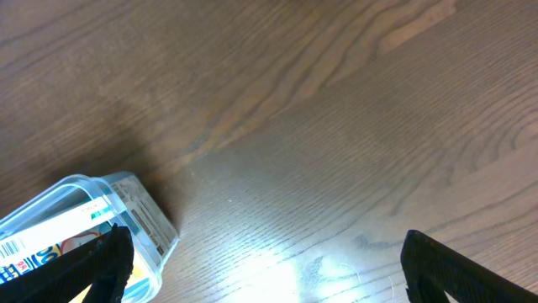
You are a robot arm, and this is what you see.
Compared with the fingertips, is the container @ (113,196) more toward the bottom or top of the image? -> top
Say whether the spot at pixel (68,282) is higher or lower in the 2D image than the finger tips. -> lower
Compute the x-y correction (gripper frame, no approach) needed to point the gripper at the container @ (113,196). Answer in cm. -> left by 15.1 centimeters, then down by 8.0 centimeters
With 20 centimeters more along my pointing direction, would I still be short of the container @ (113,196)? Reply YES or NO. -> NO
